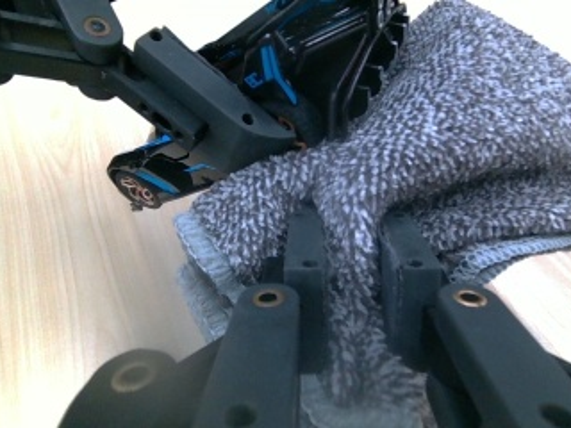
Q1. Give me the range from the camera to point <355, 163>. Measure in centimetres. A rough figure will do. Leave out the unit.
A1. 9

Q2. Point <66, 136> — depth? Measure in centimetres. A rough figure will do. Leave out the unit.
A2. 33

Q3. At what distance from the camera does point <420, 409> appear? Measure in centimetres. A rough figure will do. Leave out the unit.
A3. 8

Q4. From the camera, how far is point <334, 66>? Measure in centimetres. A rough figure will do. Leave out the unit.
A4. 10

Q5. Is the separation between point <31, 52> and the camera under 18 centimeters? Yes or no?
A5. Yes

